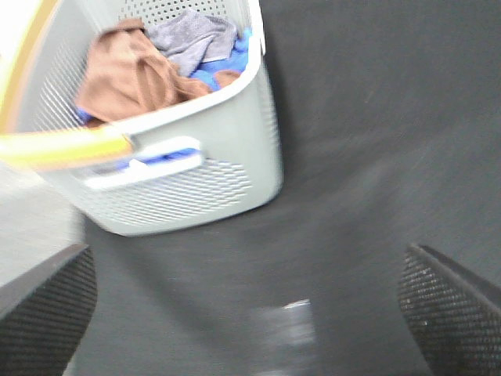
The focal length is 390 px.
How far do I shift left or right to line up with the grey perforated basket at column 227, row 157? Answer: left by 0.7 inches
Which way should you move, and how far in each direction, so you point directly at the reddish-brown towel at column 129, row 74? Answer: left by 5.6 inches, up by 0.5 inches
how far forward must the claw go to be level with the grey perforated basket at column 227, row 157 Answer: 9.4 inches
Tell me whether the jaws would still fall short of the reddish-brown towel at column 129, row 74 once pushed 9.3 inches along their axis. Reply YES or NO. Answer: YES
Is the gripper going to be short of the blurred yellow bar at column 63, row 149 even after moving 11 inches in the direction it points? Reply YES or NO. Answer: NO
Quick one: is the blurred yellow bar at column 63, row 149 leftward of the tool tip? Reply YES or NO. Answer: YES
